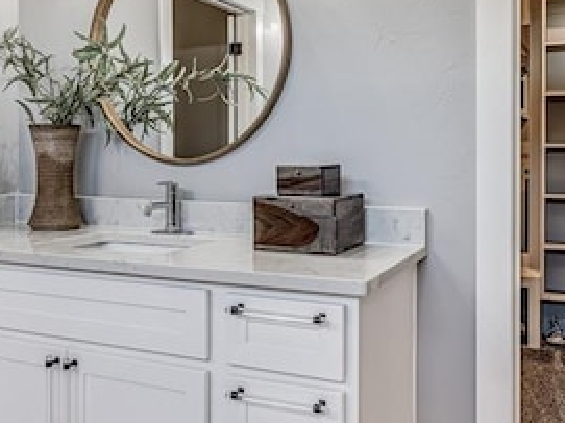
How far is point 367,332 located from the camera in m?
1.44

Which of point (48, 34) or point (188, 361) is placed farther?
point (48, 34)

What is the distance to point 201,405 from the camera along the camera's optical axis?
1544 millimetres

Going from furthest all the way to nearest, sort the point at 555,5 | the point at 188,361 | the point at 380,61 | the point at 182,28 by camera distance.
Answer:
1. the point at 555,5
2. the point at 182,28
3. the point at 380,61
4. the point at 188,361

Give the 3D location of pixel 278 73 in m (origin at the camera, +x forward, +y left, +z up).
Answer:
(2.00, 0.01, 0.42)

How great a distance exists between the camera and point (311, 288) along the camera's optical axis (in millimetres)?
1403

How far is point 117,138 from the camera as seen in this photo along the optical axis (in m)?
2.33

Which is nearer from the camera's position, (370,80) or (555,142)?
(370,80)

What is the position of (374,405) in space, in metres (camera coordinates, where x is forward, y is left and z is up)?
(1.51, -0.20, -0.42)

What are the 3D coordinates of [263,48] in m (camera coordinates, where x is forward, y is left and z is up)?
(2.04, 0.06, 0.50)

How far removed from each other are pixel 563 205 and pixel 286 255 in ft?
9.79

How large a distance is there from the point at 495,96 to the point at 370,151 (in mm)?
376

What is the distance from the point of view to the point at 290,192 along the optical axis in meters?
1.83

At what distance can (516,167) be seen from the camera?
1740 millimetres

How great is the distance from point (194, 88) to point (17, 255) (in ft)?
2.57

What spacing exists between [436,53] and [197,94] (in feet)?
2.63

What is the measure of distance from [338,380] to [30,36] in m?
1.78

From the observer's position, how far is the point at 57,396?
172cm

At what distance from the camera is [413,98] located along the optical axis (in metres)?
1.84

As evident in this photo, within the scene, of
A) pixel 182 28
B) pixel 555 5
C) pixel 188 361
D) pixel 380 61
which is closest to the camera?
pixel 188 361

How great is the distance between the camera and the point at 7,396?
1.79 m

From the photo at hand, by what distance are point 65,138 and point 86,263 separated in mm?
745

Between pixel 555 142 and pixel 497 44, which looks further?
pixel 555 142
